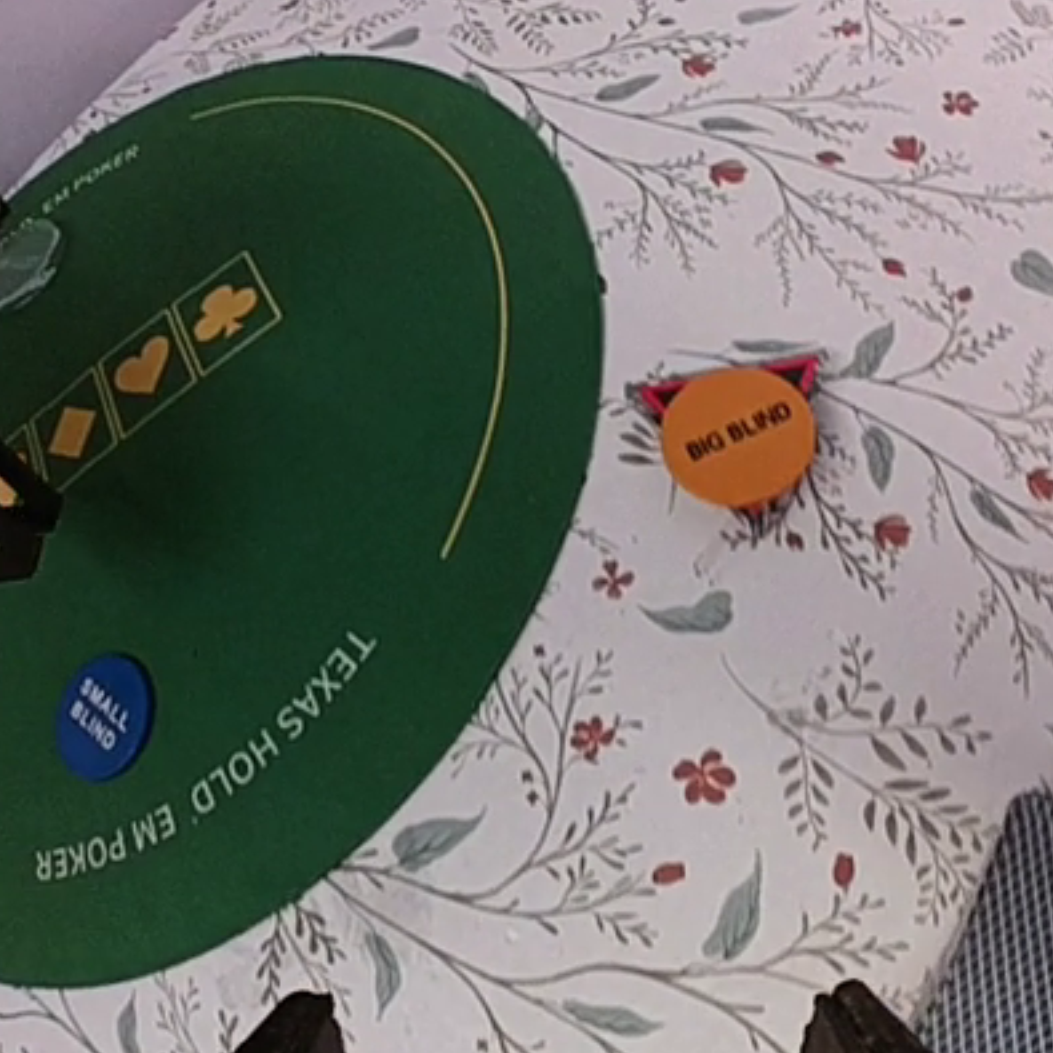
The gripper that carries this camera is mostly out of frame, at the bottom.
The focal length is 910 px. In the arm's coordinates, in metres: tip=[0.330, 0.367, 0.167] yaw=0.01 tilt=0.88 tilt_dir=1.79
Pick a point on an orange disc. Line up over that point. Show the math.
Orange disc: pixel (737, 427)
Going straight down, the gripper lands at: (708, 977)
Error right in the image ≈ 0.022 m
Error up in the image ≈ 0.161 m
Image right, in the arm's axes = (cos(yaw), sin(yaw)) = (cos(0.01), sin(0.01)) = (1.000, 0.010)
Image up, in the arm's axes = (-sin(yaw), cos(yaw)) = (-0.010, 1.000)
Move = error right × image right + error up × image up = 0.022 × (1.000, 0.010) + 0.161 × (-0.010, 1.000) = (0.020, 0.161) m
Goal = tip + move = (0.330, 0.367) + (0.020, 0.161) = (0.350, 0.528) m
Distance to move = √(0.020² + 0.161²) = 0.162 m
Lined up before moving (within 0.02 m)? 0.162 ≥ 0.02, so no
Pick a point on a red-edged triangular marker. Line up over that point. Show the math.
Red-edged triangular marker: pixel (798, 366)
Going straight down, the gripper lands at: (708, 977)
Error right in the image ≈ 0.045 m
Error up in the image ≈ 0.184 m
Image right, in the arm's axes = (cos(yaw), sin(yaw)) = (cos(0.01), sin(0.01)) = (1.000, 0.010)
Image up, in the arm's axes = (-sin(yaw), cos(yaw)) = (-0.010, 1.000)
Move = error right × image right + error up × image up = 0.045 × (1.000, 0.010) + 0.184 × (-0.010, 1.000) = (0.043, 0.184) m
Goal = tip + move = (0.330, 0.367) + (0.043, 0.184) = (0.373, 0.551) m
Distance to move = √(0.043² + 0.184²) = 0.189 m
Lined up before moving (within 0.02 m)? 0.189 ≥ 0.02, so no
